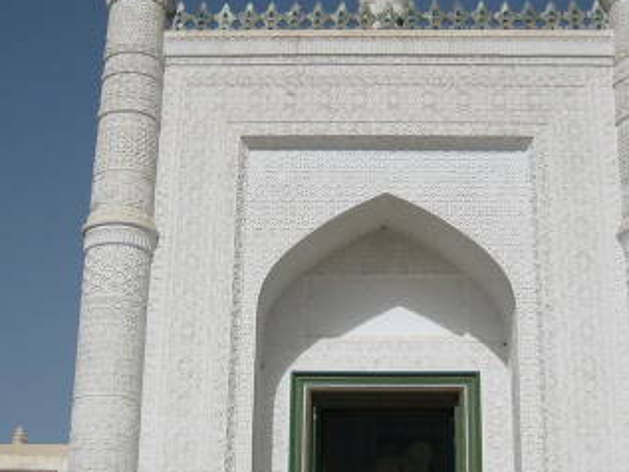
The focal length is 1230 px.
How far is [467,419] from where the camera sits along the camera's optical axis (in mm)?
9509

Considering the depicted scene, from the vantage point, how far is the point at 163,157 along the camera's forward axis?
30.8 ft

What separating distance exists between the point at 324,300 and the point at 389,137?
1454mm

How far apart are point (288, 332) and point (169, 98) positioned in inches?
81.4

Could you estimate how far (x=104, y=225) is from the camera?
8.97m

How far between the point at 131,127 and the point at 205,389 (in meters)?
2.06

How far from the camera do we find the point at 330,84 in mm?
9605

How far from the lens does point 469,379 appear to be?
31.5 ft

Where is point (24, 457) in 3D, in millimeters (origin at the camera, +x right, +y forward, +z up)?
(-2065, 8849, -1578)

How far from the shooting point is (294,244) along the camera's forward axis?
926cm

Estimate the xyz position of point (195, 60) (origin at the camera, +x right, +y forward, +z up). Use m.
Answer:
(-0.93, 9.69, 1.38)

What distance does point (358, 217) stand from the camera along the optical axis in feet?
31.4

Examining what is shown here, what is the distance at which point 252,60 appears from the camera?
969 centimetres

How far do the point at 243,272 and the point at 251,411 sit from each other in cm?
105

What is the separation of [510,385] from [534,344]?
65 centimetres

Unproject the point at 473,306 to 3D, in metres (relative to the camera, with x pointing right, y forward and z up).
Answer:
(1.27, 9.85, -0.56)

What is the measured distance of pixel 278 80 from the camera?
379 inches

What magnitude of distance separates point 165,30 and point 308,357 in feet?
9.28
